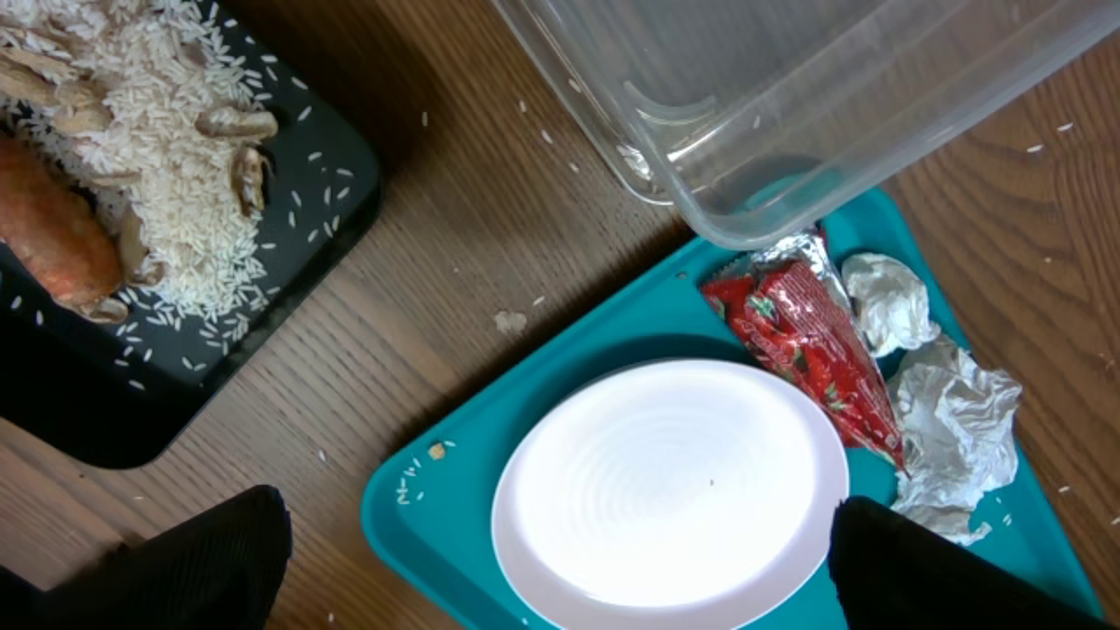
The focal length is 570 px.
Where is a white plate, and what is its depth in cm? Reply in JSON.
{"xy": [674, 482], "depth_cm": 30.4}
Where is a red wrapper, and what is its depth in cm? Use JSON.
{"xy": [779, 312], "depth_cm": 24.7}
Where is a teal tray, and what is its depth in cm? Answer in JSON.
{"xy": [655, 322], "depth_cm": 27.4}
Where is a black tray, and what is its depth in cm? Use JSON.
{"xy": [111, 422], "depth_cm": 25.5}
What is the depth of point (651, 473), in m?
0.301
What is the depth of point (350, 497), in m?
0.303
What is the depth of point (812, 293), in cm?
24.8
